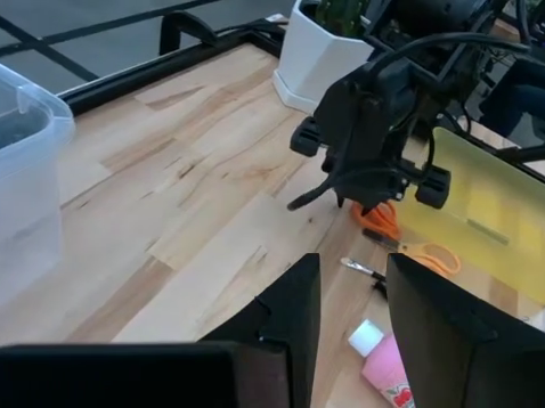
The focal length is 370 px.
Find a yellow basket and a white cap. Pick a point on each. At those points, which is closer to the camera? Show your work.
Yellow basket: at (509, 223), depth: about 58.3 cm
White cap: at (366, 335), depth: about 33.3 cm
Depths: 33.3 < 58.3
Answer: white cap
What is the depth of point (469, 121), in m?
0.709
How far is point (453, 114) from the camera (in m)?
0.708
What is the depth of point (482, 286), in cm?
47.2
